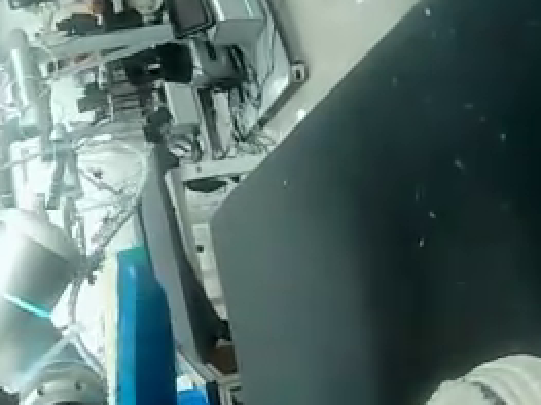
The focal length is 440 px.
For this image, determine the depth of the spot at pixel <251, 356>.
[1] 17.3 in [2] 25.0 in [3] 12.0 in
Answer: [2] 25.0 in
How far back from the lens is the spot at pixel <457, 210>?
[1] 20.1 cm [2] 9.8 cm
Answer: [1] 20.1 cm
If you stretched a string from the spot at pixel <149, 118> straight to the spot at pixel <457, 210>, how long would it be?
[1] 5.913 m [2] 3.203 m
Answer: [2] 3.203 m
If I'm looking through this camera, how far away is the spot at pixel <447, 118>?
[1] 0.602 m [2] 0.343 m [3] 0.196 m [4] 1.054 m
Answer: [3] 0.196 m
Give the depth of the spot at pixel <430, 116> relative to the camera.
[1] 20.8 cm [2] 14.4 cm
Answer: [1] 20.8 cm
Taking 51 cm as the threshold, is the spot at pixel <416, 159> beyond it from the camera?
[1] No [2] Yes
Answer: [1] No
